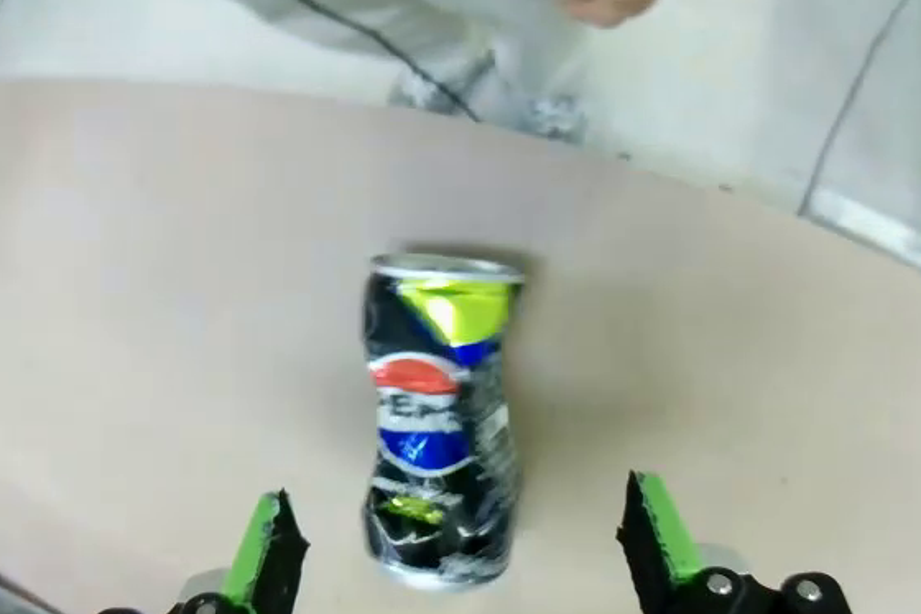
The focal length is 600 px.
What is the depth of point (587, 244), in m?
0.206
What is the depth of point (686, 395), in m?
0.208
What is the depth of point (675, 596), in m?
0.097
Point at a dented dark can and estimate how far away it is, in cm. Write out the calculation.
Pixel: (441, 428)
Edge pixels: (377, 419), (510, 421)
Span in the image = sqrt((510 - 377)^2 + (421 - 419)^2) = 133 px
Real span ≈ 4.4 cm
Distance from the camera = focal length * real span / span in the image = 600 * 4.4 / 133 = 19.8 cm
